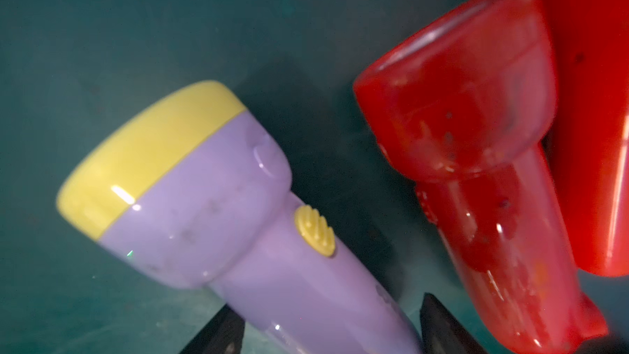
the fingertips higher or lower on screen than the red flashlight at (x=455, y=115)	lower
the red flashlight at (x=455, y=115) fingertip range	7.9 cm
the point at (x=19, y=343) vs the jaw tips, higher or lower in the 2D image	lower
